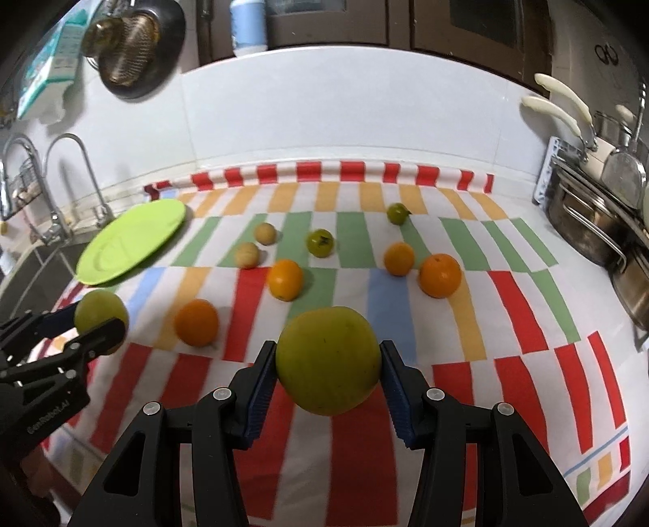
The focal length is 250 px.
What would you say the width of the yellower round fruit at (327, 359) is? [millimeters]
44

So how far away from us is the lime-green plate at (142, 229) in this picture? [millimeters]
334

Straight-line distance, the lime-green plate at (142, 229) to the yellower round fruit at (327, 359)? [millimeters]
413

